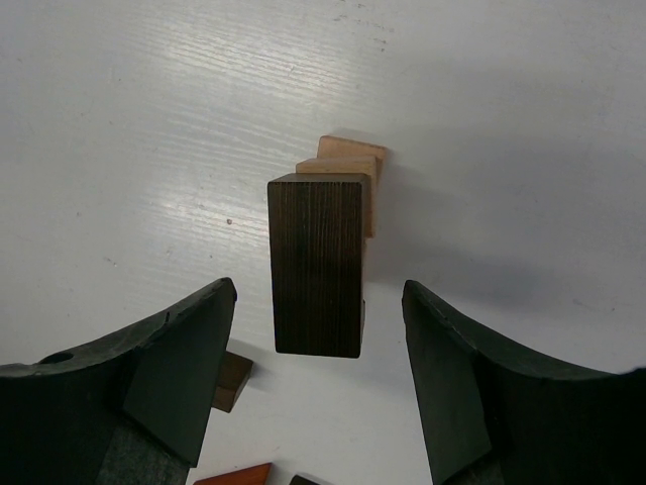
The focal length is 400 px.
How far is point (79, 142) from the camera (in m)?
0.207
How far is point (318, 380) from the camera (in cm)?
22.6
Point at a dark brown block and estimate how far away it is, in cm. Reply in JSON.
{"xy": [318, 265], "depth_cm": 12.6}
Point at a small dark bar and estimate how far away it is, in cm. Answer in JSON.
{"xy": [230, 382], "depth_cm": 21.0}
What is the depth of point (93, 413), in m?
0.064
